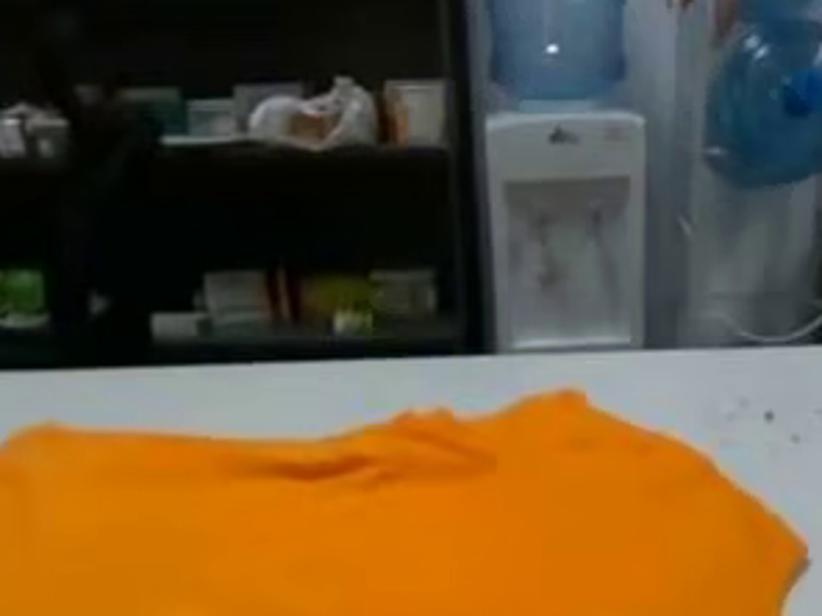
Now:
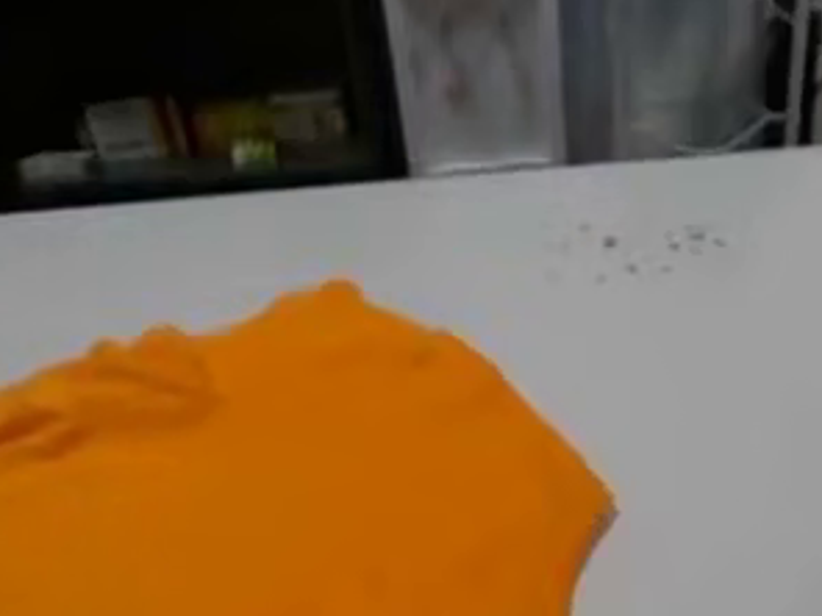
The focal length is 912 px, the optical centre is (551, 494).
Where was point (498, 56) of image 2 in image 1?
[588, 250]
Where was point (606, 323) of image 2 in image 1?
[785, 483]
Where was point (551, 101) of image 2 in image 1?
[633, 289]
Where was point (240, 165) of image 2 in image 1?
[339, 331]
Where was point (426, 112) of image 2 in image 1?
[517, 294]
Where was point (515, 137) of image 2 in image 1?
[597, 319]
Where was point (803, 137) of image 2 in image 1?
out of view
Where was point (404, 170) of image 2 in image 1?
[491, 343]
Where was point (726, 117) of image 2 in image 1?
[787, 310]
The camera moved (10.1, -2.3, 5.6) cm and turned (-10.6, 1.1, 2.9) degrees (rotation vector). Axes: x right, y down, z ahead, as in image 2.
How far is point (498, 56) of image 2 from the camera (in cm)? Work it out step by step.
In image 1: (588, 250)
Lens distortion: small
Corrected for the turn = (588, 250) rotated by (10.6, -1.1, -2.9) degrees = (555, 56)
Parallax in x = 555 - 498 = 57 px
Pixels from centre = 555 - 551 = 4 px
Depth = (focal length · move right - pixels from centre · move ahead) / parallax = (912 · 10.1 - 4 · 5.6) / 57 = (9211.2 - 22.4) / 57 = 9188.8 / 57 = 161.2 cm
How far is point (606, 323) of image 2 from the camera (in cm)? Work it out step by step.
In image 1: (785, 483)
Lens distortion: small
Corrected for the turn = (785, 483) rotated by (10.6, -1.1, -2.9) degrees = (766, 301)
Parallax in x = 766 - 606 = 160 px
Pixels from centre = 766 - 551 = 215 px
Depth = (focal length · move right - pixels from centre · move ahead) / parallax = (912 · 10.1 - 215 · 5.6) / 160 = (9211.2 - 1204) / 160 = 8007.2 / 160 = 50.0 cm
